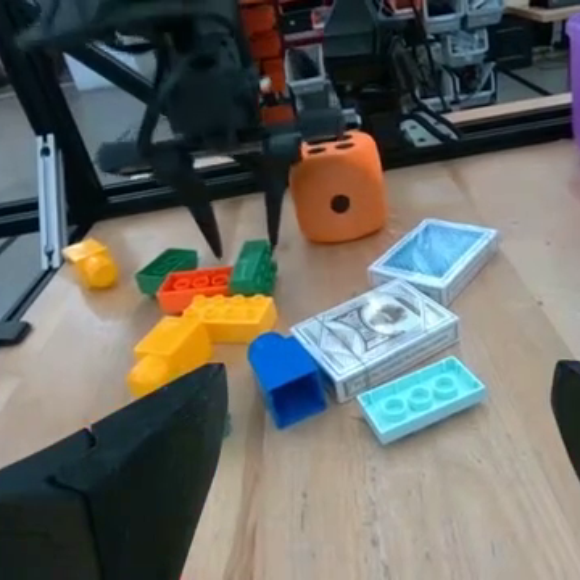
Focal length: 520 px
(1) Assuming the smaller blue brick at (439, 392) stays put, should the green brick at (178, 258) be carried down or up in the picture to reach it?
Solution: down
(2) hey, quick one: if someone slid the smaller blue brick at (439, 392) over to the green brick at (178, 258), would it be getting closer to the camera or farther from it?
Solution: farther
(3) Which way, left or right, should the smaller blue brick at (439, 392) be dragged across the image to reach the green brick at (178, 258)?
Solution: left
